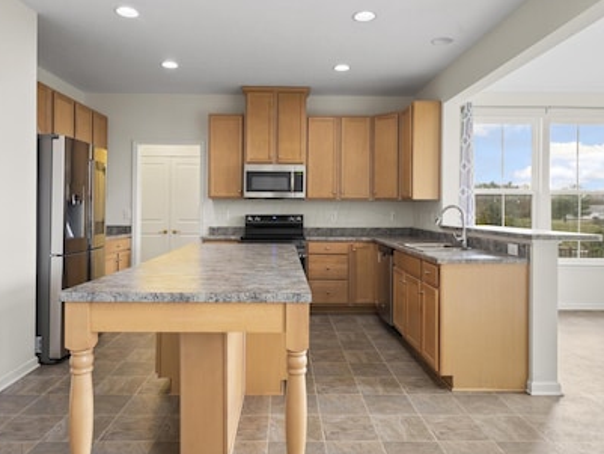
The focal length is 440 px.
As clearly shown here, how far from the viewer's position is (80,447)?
1.67 meters

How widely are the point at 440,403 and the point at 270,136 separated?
11.2ft

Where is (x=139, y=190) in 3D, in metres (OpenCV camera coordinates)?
(-2.10, -0.47, 5.54)

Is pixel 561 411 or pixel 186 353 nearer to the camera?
pixel 186 353

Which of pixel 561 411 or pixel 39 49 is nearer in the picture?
pixel 561 411

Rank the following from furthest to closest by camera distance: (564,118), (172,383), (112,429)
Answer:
(564,118), (172,383), (112,429)

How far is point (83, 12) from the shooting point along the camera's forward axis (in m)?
3.10

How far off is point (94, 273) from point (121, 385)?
1213 mm

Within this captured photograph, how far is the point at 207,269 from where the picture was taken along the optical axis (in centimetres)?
220

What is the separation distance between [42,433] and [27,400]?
52 cm

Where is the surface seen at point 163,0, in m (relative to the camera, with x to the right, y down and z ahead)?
(-0.96, -1.56, 2.93)

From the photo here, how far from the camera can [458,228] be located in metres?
4.18

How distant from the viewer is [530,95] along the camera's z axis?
5.23m

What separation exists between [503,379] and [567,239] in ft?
3.37

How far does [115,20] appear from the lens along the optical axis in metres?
3.24

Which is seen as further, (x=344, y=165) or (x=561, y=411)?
(x=344, y=165)

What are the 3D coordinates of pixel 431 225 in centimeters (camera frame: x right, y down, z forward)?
(146, -3, 499)

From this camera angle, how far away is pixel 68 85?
198 inches

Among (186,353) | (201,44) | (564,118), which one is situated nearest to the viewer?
(186,353)

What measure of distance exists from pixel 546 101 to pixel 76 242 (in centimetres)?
531

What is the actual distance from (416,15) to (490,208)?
2912mm

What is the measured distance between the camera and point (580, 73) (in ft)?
15.9

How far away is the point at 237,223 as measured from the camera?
222 inches
